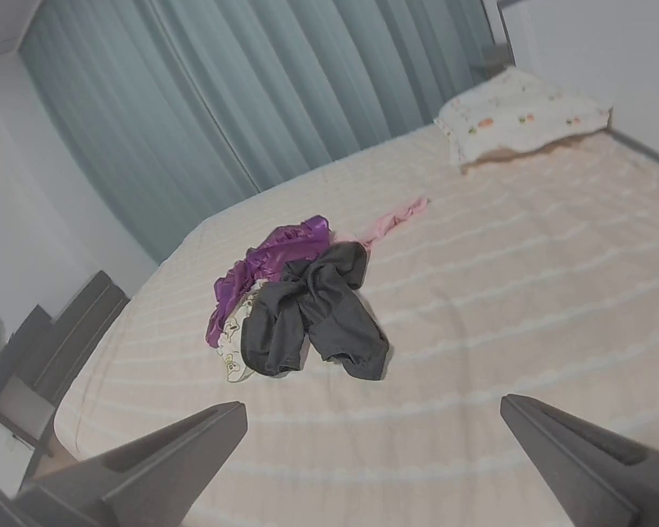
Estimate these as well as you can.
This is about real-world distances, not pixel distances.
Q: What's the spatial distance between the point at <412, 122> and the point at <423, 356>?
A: 1.513 meters
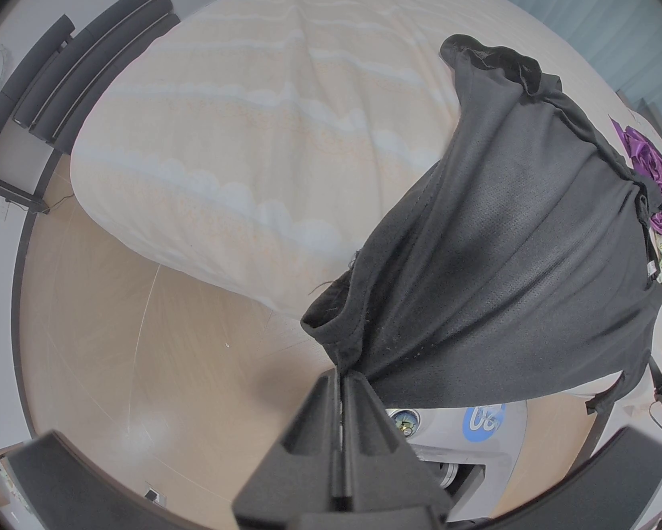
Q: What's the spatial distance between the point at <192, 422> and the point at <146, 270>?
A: 0.503 meters
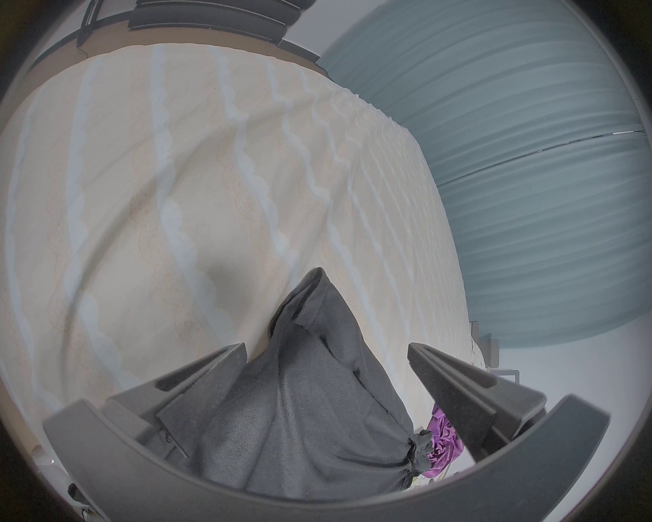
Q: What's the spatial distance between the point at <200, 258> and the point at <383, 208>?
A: 0.288 meters
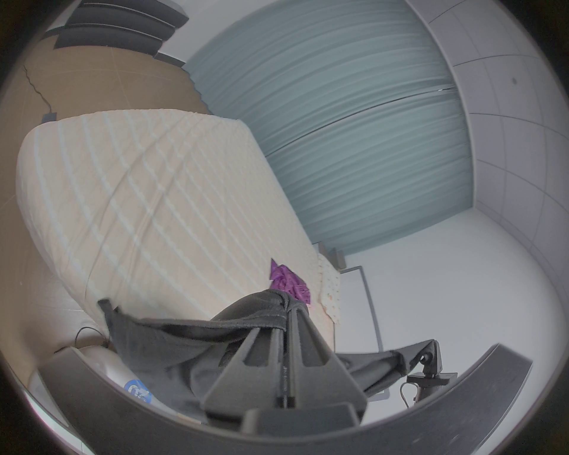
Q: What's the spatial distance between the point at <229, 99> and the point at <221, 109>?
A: 0.150 meters
